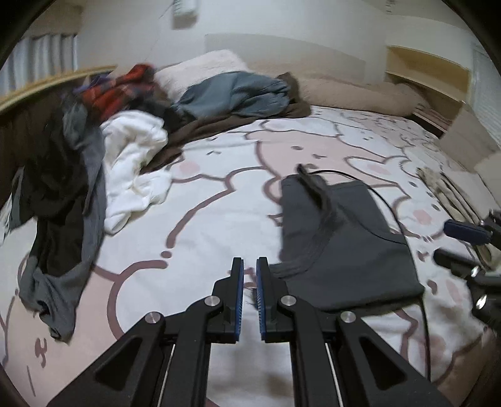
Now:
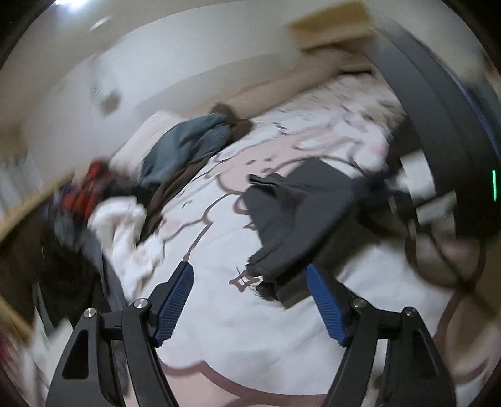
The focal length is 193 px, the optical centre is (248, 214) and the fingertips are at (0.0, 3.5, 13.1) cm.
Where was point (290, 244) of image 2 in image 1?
[314, 275]
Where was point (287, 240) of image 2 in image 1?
[314, 268]
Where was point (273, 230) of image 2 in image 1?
[301, 244]
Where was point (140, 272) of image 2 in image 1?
[133, 204]
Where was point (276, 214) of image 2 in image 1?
[314, 229]
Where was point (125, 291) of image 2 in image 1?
[107, 218]
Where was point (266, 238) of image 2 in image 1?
[291, 249]
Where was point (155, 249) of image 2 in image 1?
[160, 186]
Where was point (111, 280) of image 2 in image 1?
[98, 198]
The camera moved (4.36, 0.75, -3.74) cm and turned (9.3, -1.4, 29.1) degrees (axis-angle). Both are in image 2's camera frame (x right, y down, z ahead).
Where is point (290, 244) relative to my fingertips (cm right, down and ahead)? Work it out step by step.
Match in image 1: (314, 275)
Lens distortion: too large to triangulate
Estimated depth ≈ 17.8 cm
Right of the camera = (x - centre x) · depth / focal length = (290 - 248) · 17.8 / 193 = 3.9 cm
Down from the camera = (y - centre y) · depth / focal length = (244 - 214) · 17.8 / 193 = 2.8 cm
From the fingertips = (right, down, depth) - fingertips = (3.9, 2.8, 17.8) - (0.0, 3.5, 13.1) = (3.9, -0.7, 4.7) cm
Between the fingers? no
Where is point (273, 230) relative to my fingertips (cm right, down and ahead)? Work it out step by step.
Match in image 1: (301, 244)
Lens distortion: small
Without the rotation = (301, 244) rotated by (-9.3, 1.4, -29.1) degrees = (324, 244)
Disparity in x = 324 - 273 = 51 px
Pixels from centre = 324 - 248 = 76 px
Depth = (focal length · move right - pixels from centre · move ahead) / disparity = (193 · 4.36 - 76 · (-3.74)) / 51 = (841.48 - (-284.24)) / 51 = 1125.72 / 51 = 22.1 cm
Right of the camera = (x - centre x) · depth / focal length = (273 - 248) · 22.1 / 193 = 2.9 cm
Down from the camera = (y - centre y) · depth / focal length = (230 - 214) · 22.1 / 193 = 1.8 cm
From the fingertips = (right, down, depth) - fingertips = (2.9, 1.8, 22.1) - (0.0, 3.5, 13.1) = (2.9, -1.7, 9.0) cm
Between the fingers? no
